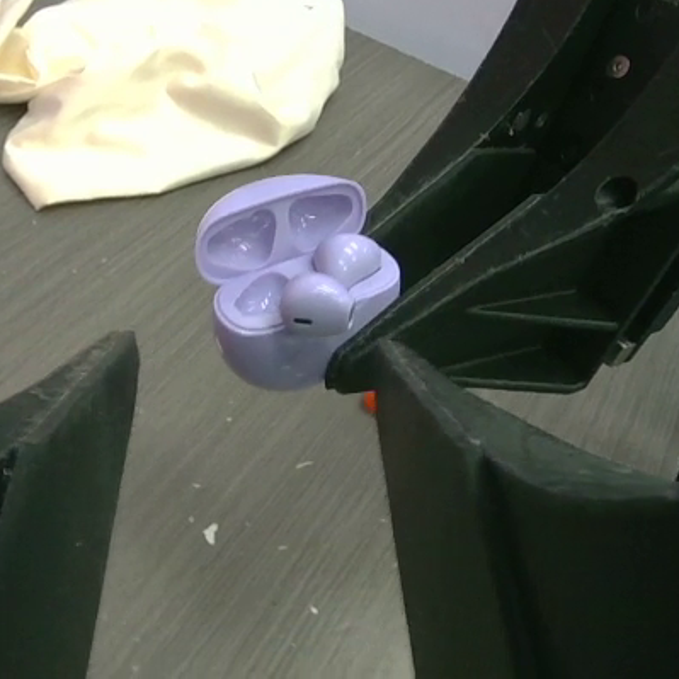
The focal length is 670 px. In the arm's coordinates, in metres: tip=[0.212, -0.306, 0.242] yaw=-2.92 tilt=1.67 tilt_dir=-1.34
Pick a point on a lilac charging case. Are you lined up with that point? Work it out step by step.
Lilac charging case: at (259, 235)
Where the gripper would land if lowered straight down: (250, 361)
Gap right in the image ~ 0.001 m
Gap up in the image ~ 0.028 m
Image right, in the arm's axes = (cos(yaw), sin(yaw)) = (cos(-2.92), sin(-2.92)) = (-0.976, -0.220)
Image up, in the arm's axes = (-sin(yaw), cos(yaw)) = (0.220, -0.976)
Move = gap right * image right + gap up * image up = 0.001 * (-0.976, -0.220) + 0.028 * (0.220, -0.976) = (0.005, -0.028) m
Target = tip + move = (0.212, -0.306) + (0.005, -0.028) = (0.217, -0.334) m
Length of the move = sqrt(0.005**2 + (-0.028)**2) = 0.028 m
Lined up (within 0.02 m)? 0.028 >= 0.02, so no
